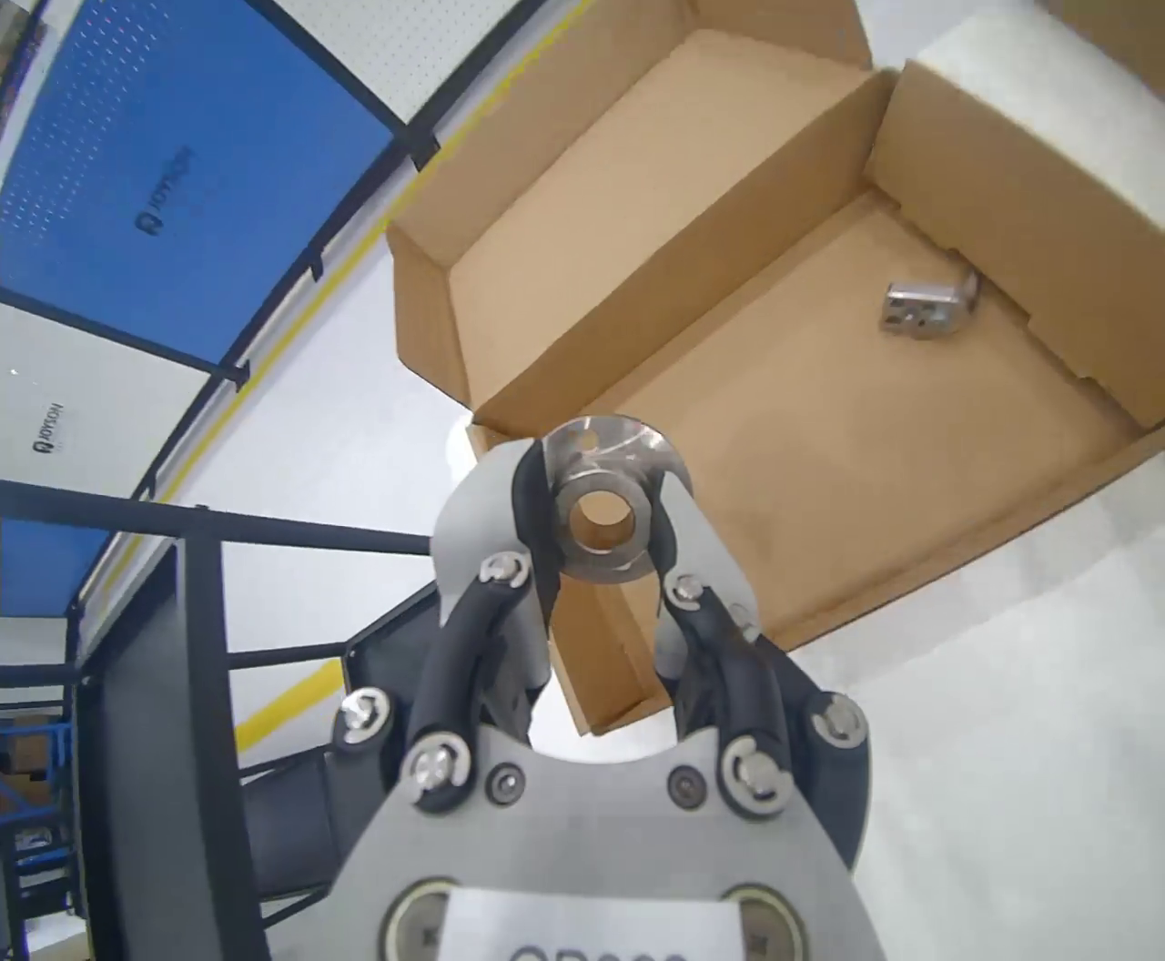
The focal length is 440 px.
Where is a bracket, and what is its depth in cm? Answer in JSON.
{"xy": [929, 305], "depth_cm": 21.9}
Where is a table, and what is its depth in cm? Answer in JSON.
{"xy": [1003, 712], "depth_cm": 18.1}
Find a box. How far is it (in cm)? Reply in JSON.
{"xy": [802, 437], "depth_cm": 24.5}
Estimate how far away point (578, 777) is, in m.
0.06
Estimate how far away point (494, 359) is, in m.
0.29
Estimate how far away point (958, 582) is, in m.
0.20
